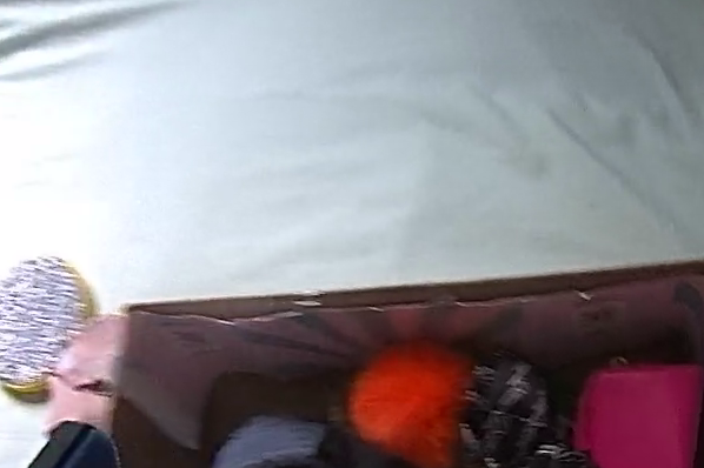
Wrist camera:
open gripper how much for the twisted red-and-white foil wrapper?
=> I'd need a view that shows the twisted red-and-white foil wrapper, and this one doesn't.
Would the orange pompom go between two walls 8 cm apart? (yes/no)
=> Yes
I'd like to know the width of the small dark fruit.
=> I can't spot any small dark fruit.
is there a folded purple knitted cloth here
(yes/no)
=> No
